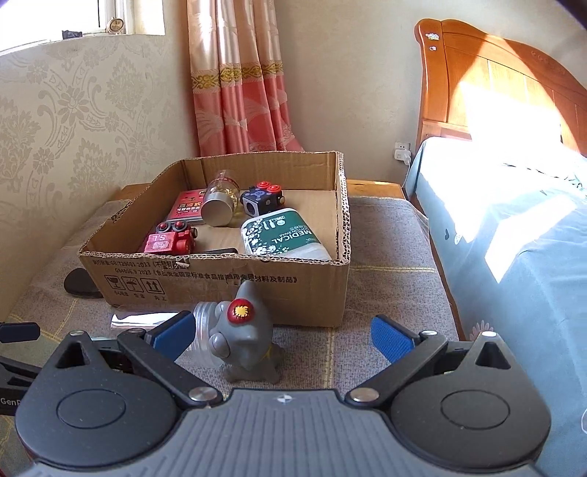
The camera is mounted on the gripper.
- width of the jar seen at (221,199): 4.3cm
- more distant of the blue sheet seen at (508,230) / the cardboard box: the blue sheet
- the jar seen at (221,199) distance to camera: 31.8cm
